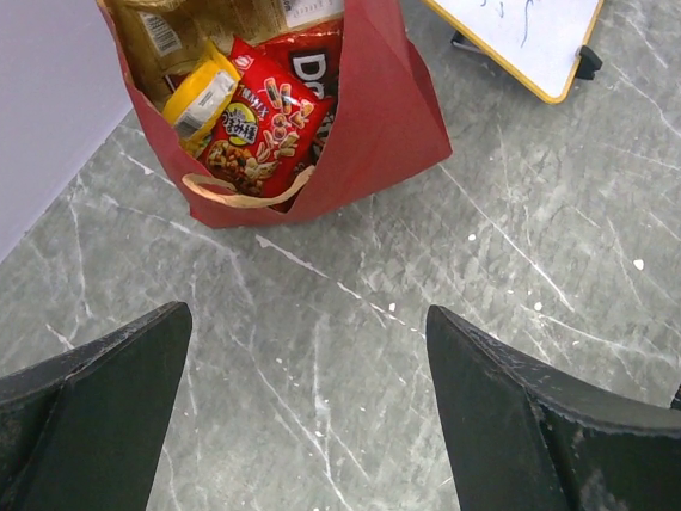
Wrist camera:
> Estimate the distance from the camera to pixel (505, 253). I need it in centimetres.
48.6 cm.
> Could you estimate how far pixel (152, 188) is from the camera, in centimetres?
58.1 cm.
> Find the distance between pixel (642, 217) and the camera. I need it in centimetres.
47.9 cm.
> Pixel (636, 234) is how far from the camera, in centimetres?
47.4 cm.
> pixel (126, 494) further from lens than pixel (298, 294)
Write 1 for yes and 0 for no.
0
